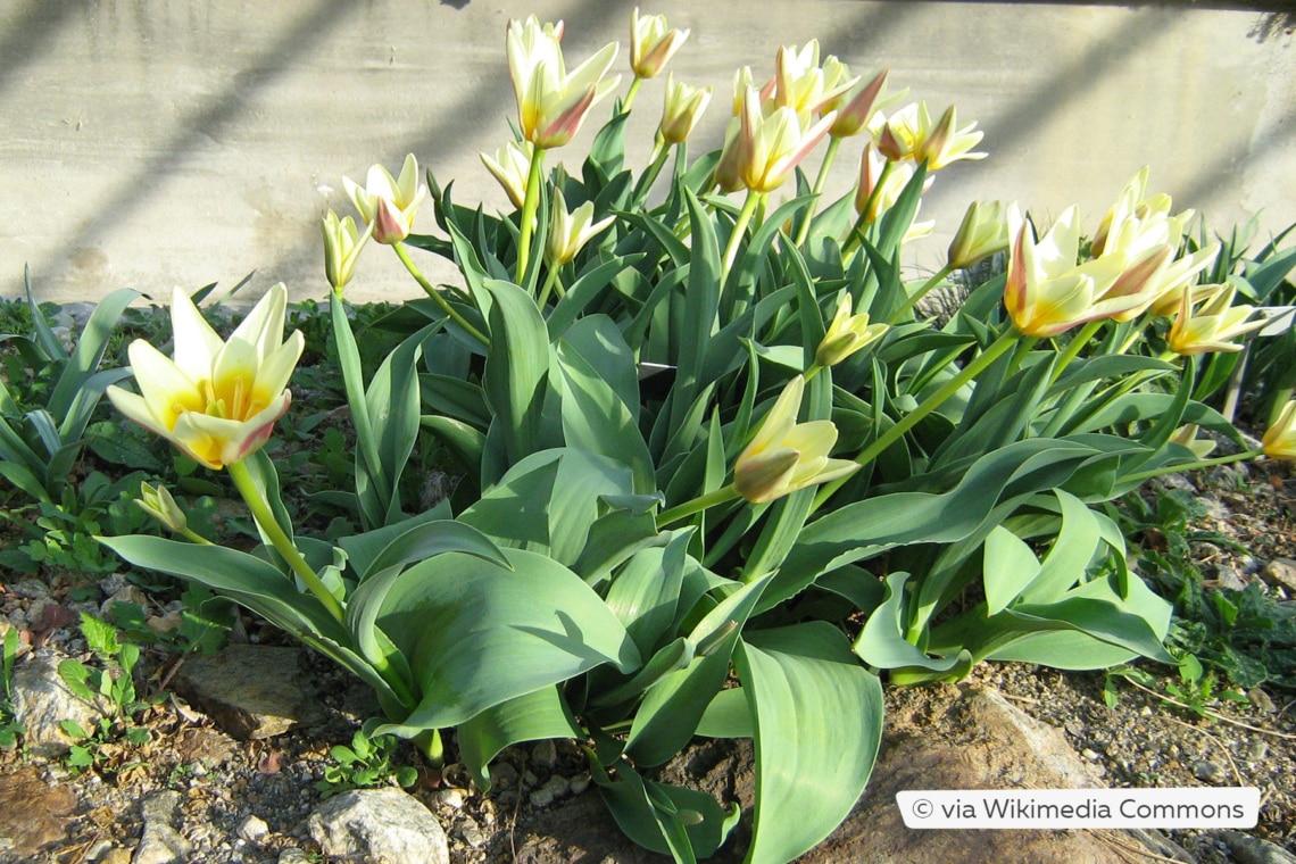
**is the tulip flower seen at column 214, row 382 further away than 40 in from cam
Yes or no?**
No.

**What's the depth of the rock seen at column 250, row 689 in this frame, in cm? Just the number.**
80

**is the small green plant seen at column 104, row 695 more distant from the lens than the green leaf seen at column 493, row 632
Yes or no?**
Yes.

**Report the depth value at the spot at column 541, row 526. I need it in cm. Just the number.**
72

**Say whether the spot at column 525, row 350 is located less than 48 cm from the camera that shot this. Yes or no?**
No.

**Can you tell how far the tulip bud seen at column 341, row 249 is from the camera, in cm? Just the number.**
74

